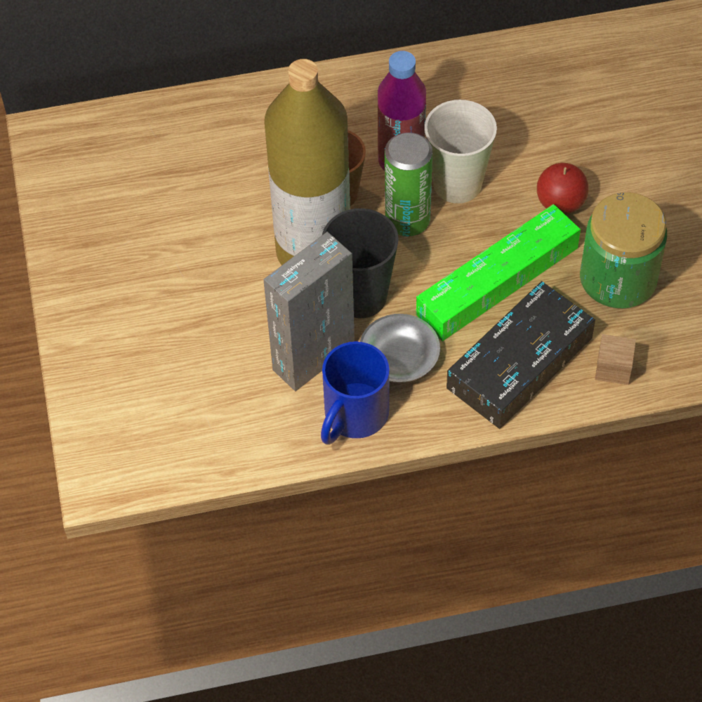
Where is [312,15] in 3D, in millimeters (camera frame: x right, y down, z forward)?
(-50, -437, 2361)

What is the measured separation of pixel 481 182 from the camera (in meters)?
2.128

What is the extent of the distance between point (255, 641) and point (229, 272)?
0.888 m

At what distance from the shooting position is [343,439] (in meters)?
1.972

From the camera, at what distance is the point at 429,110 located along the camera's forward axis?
221.7 centimetres

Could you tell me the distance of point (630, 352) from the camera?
1982mm

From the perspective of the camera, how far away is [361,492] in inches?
115.53

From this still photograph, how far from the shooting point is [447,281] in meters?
2.033

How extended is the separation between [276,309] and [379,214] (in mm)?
183

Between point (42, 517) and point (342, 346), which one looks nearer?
point (342, 346)

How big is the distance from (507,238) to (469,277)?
0.070m

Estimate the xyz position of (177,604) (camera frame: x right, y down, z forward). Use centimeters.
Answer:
(-27.2, 39.7, 283.4)

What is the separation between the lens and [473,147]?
7.007ft

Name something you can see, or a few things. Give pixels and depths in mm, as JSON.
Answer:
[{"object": "can", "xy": [408, 183], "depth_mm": 2025}, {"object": "bottle", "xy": [400, 102], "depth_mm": 2055}]

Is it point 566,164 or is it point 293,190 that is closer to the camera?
point 293,190

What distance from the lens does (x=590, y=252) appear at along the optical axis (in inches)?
78.91

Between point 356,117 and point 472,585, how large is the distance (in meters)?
0.926

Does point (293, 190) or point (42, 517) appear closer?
point (293, 190)
